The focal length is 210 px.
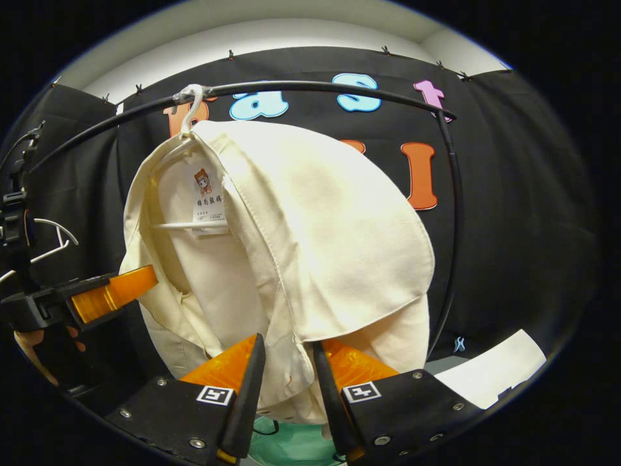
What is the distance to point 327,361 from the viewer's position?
0.317 feet

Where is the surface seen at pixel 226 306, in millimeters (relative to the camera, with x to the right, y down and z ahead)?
(-101, 103, 222)

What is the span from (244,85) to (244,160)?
16.4 cm

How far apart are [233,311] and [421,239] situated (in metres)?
0.220

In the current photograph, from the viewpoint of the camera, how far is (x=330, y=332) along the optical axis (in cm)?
10.5

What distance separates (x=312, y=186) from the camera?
0.122 metres

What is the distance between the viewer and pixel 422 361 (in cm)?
11.4

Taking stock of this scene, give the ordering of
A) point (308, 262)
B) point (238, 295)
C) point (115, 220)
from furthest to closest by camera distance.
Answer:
point (115, 220)
point (238, 295)
point (308, 262)

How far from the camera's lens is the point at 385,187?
0.116 m

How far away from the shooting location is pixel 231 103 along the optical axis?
2.249 ft

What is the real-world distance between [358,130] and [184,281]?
2.669 feet

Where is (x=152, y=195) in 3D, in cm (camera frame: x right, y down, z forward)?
(-22.0, -6.3, 22.3)

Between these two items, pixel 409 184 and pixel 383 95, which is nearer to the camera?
pixel 383 95

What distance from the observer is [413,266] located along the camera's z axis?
0.108m

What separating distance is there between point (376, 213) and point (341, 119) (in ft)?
2.586

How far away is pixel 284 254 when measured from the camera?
4.69 inches

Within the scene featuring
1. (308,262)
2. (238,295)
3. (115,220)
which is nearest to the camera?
(308,262)

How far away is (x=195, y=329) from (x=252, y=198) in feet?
0.956

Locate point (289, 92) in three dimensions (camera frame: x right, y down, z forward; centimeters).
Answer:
(-6.3, -68.2, 68.6)

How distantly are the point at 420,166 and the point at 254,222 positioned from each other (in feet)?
2.831

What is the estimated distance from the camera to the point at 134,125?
606mm

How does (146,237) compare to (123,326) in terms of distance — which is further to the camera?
(123,326)

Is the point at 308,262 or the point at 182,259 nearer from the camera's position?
the point at 308,262
